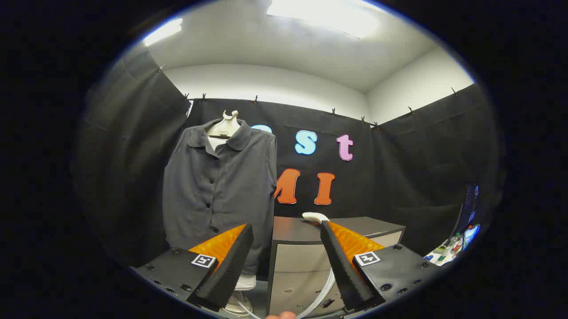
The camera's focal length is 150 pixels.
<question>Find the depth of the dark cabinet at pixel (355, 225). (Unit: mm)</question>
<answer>553 mm.</answer>
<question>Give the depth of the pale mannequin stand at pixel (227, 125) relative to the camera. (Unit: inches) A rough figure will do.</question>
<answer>22 in.</answer>
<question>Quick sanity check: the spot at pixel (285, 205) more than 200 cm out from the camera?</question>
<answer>No.</answer>
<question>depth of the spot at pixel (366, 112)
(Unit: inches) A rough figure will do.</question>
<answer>90 in.</answer>
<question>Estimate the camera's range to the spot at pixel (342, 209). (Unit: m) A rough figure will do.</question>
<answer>1.23 m.</answer>
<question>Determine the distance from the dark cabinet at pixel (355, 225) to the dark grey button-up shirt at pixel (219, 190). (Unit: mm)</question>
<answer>583 mm.</answer>
